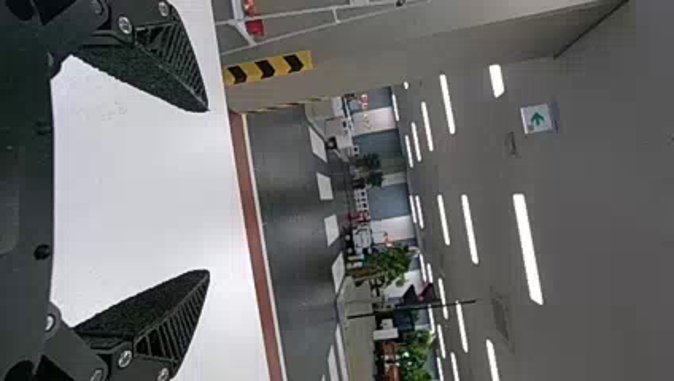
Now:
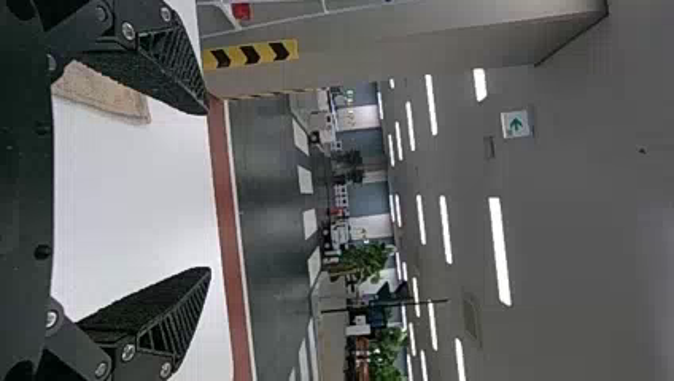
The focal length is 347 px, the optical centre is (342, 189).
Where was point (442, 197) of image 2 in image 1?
[464, 196]
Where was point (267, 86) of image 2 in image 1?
[283, 98]
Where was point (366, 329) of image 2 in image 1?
[393, 333]
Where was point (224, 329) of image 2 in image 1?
[259, 344]
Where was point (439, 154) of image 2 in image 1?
[458, 153]
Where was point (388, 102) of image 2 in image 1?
[403, 103]
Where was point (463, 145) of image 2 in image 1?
[482, 142]
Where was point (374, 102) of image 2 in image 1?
[389, 104]
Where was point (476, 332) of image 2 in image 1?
[507, 332]
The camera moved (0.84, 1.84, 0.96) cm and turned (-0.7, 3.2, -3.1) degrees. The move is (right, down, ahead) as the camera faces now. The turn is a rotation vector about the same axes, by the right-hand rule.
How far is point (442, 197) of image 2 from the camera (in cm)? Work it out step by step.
Same point in image 1: (464, 196)
Lens distortion: small
Corrected for the turn = (464, 196) rotated by (0.7, -3.2, 3.1) degrees = (442, 198)
Parallax in y = 198 - 197 = 1 px, too small to triangulate
Depth by eye ≈ 643.1 cm
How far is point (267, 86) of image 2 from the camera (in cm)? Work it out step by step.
Same point in image 1: (283, 98)
Lens distortion: small
Corrected for the turn = (283, 98) rotated by (0.7, -3.2, 3.1) degrees = (268, 89)
Parallax in y = 89 - 86 = 3 px, too small to triangulate
Depth by eye ≈ 271.6 cm
